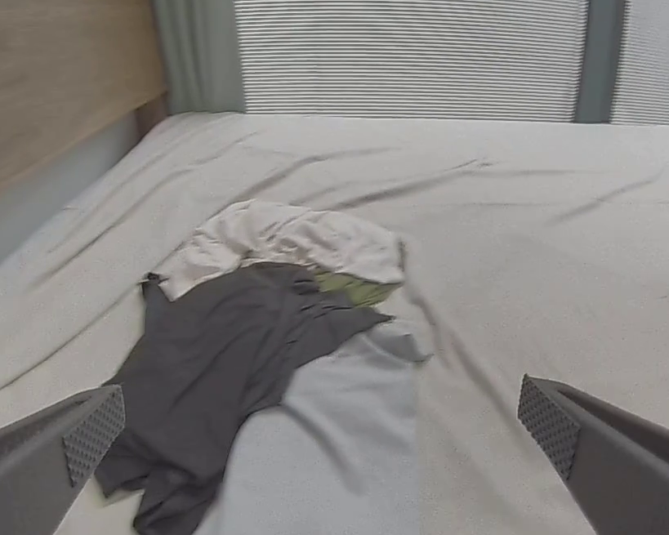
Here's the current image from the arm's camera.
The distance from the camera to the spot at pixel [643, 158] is 41 in.
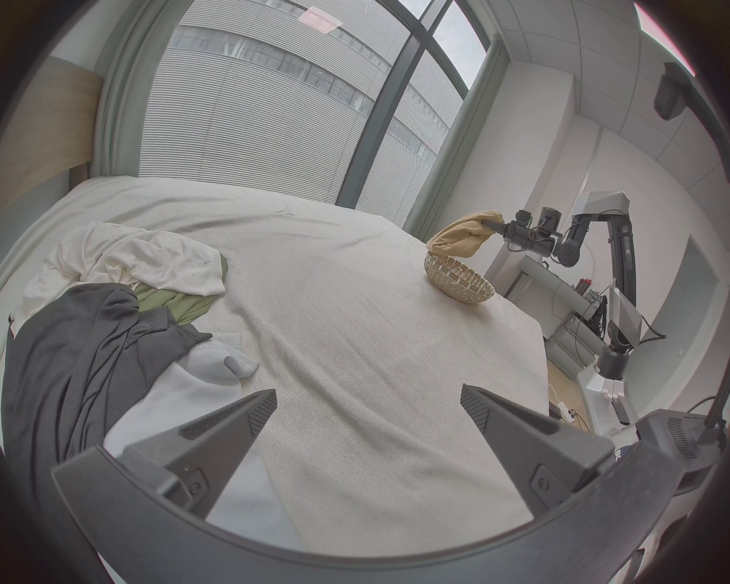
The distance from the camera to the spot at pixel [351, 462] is 6 in.
